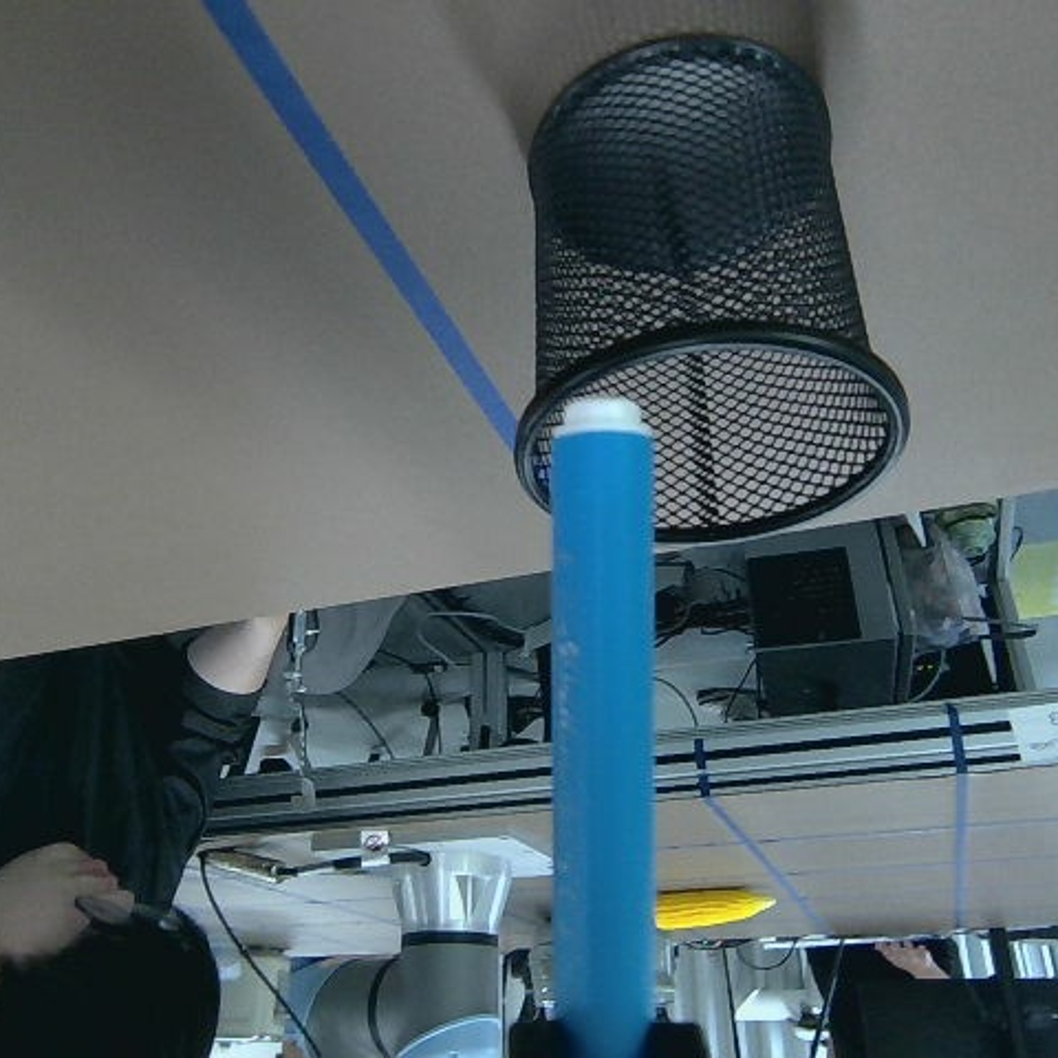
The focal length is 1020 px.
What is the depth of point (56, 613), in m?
0.57
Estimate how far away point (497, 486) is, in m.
0.45
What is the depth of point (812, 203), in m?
0.25
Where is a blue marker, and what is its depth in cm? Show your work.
Position in the image: (600, 728)
Endpoints: (554, 728), (653, 728)
Size in the image = 653 - 554 = 99 px
True size: about 1.4 cm
Distance from the camera = focal length * true size / size in the image = 1020 * 1.4 / 99 = 14.4 cm
